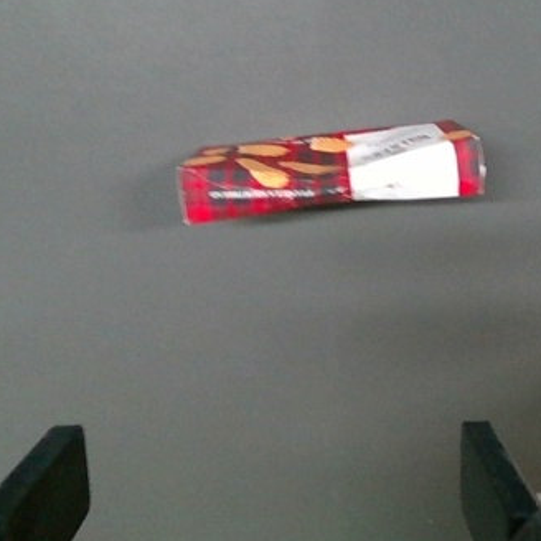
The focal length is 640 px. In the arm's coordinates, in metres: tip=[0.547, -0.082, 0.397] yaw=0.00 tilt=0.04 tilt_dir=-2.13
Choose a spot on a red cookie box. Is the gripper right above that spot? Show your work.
Red cookie box: pixel (335, 170)
Spot straight below the gripper: (310, 193)
Gap right in the picture ≈ 0.021 m
Gap up in the picture ≈ 0.030 m
Picture right, in the arm's axes = (cos(yaw), sin(yaw)) = (cos(0.00), sin(0.00)) = (1.000, 0.000)
Picture up, in the arm's axes = (-sin(yaw), cos(yaw)) = (0.000, 1.000)
Move = gap right * picture right + gap up * picture up = 0.021 * (1.000, 0.000) + 0.030 * (0.000, 1.000) = (0.021, 0.030) m
New position = tip + move = (0.547, -0.082) + (0.021, 0.030) = (0.568, -0.052) m
Distance to move = sqrt(0.021^2 + 0.030^2) = 0.037 m
Lined up (within 0.02 m)? 0.037 >= 0.02, so no
